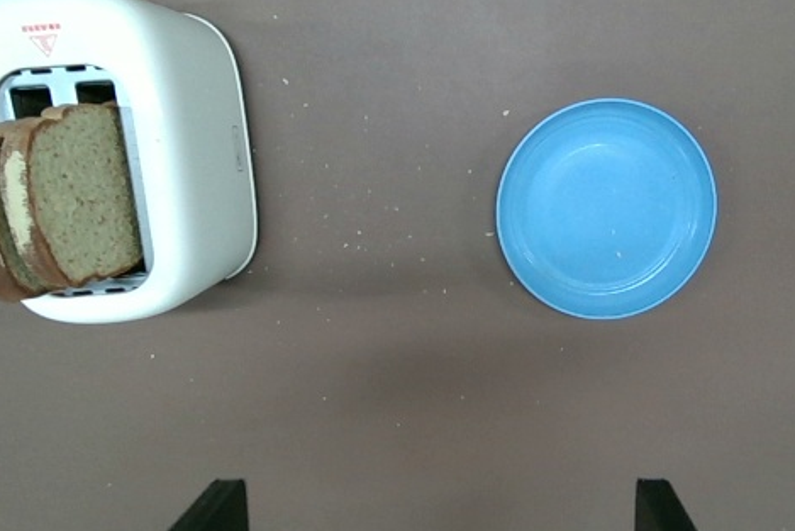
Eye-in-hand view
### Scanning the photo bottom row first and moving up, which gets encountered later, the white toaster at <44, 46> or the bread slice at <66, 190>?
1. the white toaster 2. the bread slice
1

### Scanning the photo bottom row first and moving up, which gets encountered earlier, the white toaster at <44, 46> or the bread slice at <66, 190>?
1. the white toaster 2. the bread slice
2

